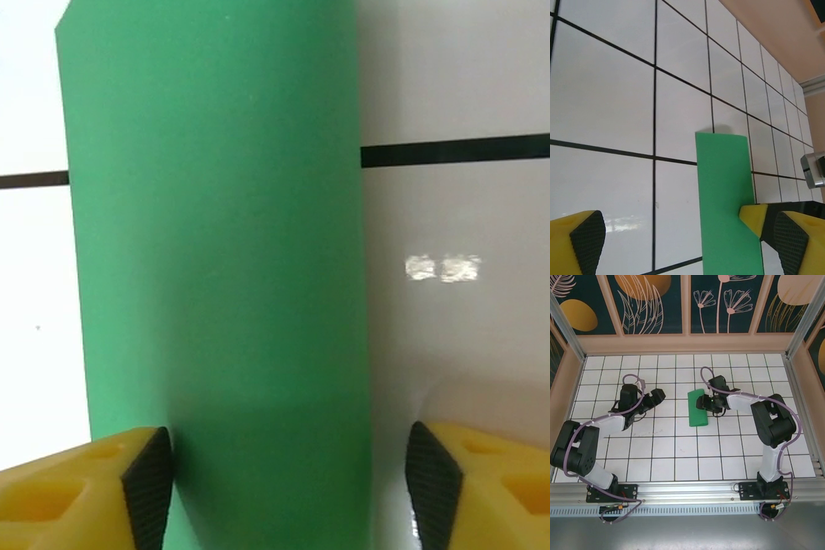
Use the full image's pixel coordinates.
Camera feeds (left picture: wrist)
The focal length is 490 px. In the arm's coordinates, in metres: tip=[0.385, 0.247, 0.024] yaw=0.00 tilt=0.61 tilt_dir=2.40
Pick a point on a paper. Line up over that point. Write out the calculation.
Paper: pixel (212, 253)
Spot straight below the gripper: (290, 450)
Error right in the picture ≈ -0.006 m
Error up in the picture ≈ 0.039 m
Picture right, in the arm's axes = (cos(yaw), sin(yaw)) = (cos(0.00), sin(0.00)) = (1.000, 0.000)
Picture up, in the arm's axes = (-sin(yaw), cos(yaw)) = (0.000, 1.000)
Move = error right · picture right + error up · picture up = -0.006 · (1.000, 0.000) + 0.039 · (0.000, 1.000) = (-0.006, 0.039) m
Target = tip + move = (0.385, 0.247) + (-0.006, 0.039) = (0.379, 0.286) m
Distance to move = √((-0.006)² + 0.039²) = 0.039 m
Lined up before the move (within 0.02 m)? 0.039 ≥ 0.02, so no
